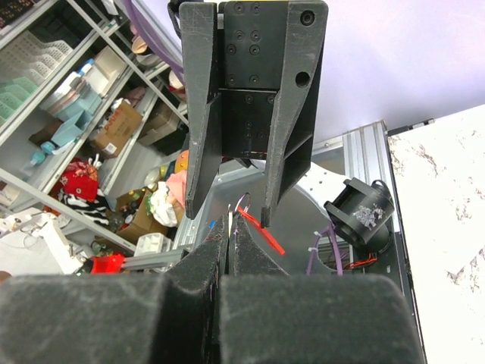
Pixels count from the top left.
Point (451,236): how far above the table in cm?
It's 0.0 centimetres up.
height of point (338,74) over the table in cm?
It's 15.8 centimetres up.
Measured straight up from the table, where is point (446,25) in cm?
Its height is 16.7 centimetres.
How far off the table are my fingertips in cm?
I'd estimate 40.1 centimetres.
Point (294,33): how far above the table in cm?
It's 43.5 centimetres up.
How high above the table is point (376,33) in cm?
Its height is 20.9 centimetres.
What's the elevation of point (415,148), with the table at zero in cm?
Its height is 0.0 centimetres.
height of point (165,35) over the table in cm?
Its height is 40.1 centimetres.
